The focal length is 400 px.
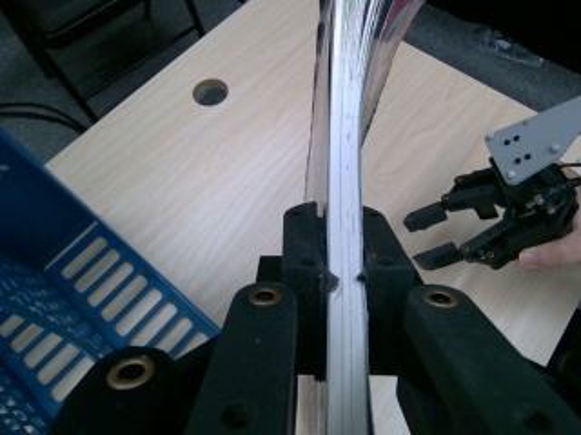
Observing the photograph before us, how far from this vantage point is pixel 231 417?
0.051 m

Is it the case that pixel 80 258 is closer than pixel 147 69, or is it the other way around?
pixel 80 258

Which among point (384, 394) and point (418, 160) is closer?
point (384, 394)

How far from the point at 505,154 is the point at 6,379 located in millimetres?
494

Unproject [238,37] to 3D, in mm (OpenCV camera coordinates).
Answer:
(-78, -273, 596)

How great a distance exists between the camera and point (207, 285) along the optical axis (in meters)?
0.437

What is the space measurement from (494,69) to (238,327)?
5.070 ft

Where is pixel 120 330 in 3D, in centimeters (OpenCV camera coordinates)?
(-18.0, 12.1, 42.0)

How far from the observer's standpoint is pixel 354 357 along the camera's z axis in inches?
2.89

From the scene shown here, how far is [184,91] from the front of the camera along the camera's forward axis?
1.820ft

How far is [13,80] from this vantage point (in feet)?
4.787

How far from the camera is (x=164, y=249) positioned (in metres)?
0.458

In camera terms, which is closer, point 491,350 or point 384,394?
point 491,350

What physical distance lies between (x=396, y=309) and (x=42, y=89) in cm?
170.6

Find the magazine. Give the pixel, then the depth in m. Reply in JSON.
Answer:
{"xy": [347, 109], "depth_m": 0.090}

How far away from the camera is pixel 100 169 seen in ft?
1.662

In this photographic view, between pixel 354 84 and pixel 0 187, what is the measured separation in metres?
0.376

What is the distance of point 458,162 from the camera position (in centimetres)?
49.1
